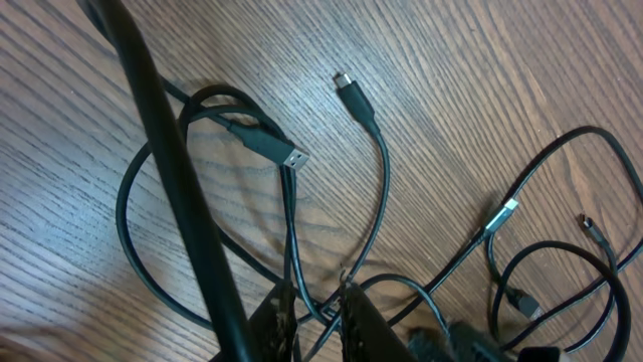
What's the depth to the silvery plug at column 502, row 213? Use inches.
The depth is 9.8 in.

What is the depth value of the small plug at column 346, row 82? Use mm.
Roughly 190 mm.

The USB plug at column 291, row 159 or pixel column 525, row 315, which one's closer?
The USB plug at column 291, row 159 is nearer the lens.

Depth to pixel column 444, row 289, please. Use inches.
It's 10.4 in away.

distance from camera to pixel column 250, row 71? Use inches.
It's roughly 7.0 in from the lens.

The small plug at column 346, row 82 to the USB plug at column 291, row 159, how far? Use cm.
It comes to 5.5 cm.

